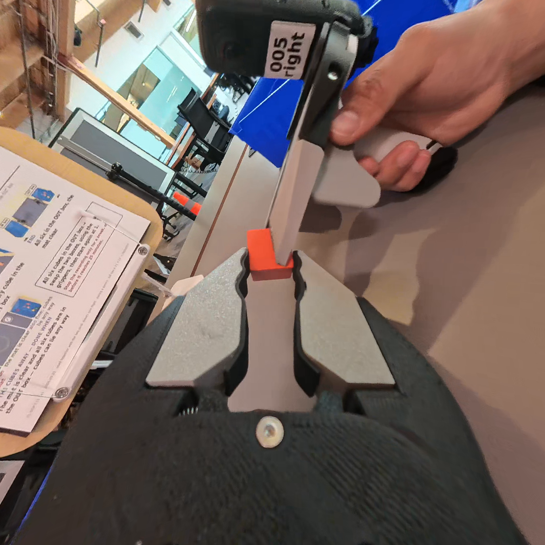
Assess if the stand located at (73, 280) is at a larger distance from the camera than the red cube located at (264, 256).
yes
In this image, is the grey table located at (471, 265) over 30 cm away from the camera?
no
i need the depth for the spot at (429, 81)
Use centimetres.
13.3
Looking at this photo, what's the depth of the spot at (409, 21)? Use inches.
7.1
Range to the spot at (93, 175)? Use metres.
0.322
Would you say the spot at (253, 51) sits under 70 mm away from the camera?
no
